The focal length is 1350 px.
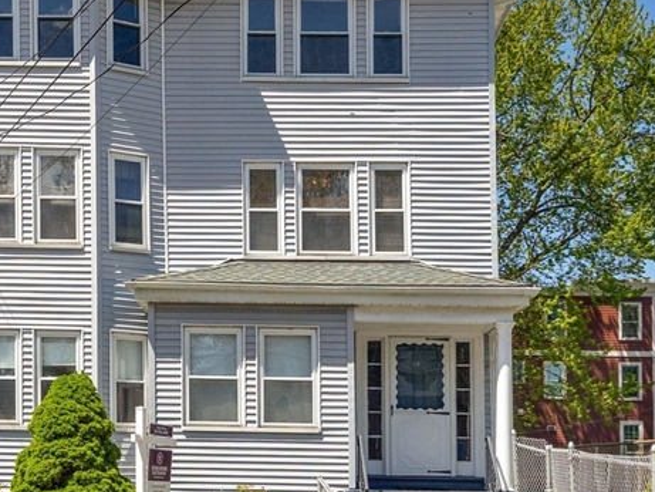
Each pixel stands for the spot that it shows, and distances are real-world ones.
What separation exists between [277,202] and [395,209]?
6.06 ft

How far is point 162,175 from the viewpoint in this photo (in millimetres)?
20912

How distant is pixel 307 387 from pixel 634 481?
5.95 m

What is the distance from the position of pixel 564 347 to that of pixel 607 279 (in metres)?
1.71

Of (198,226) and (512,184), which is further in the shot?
(512,184)

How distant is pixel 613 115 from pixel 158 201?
11773mm

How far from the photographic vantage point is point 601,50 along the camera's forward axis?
29158 millimetres

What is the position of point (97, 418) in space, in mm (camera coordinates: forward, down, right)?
(16367, 2116, -2812)

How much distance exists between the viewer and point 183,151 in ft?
69.0

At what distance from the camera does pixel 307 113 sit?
21.3 metres

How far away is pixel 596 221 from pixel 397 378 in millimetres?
9420

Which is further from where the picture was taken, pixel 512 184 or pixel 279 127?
pixel 512 184

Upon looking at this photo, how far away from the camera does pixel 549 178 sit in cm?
2836

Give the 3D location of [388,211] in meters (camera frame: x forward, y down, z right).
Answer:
(21.31, -0.55, 0.95)

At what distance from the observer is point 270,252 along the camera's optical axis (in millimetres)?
21171

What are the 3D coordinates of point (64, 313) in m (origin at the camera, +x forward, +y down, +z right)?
(19.81, 1.01, -3.90)

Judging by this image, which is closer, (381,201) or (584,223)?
(381,201)

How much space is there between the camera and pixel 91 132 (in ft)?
65.4

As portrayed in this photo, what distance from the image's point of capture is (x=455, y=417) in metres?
20.9

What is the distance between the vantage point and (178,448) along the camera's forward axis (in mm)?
19754

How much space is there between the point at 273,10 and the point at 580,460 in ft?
30.0
